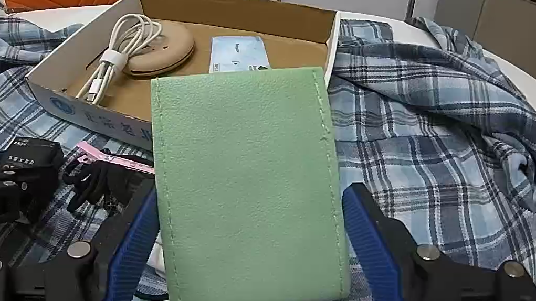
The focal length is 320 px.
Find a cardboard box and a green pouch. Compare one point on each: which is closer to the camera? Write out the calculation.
Cardboard box: pixel (299, 35), depth ≈ 32.7 cm
Green pouch: pixel (247, 170), depth ≈ 11.5 cm
Depths: 11.5 < 32.7
Closer to the camera: green pouch
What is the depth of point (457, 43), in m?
0.322
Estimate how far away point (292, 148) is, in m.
0.119
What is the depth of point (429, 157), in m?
0.217
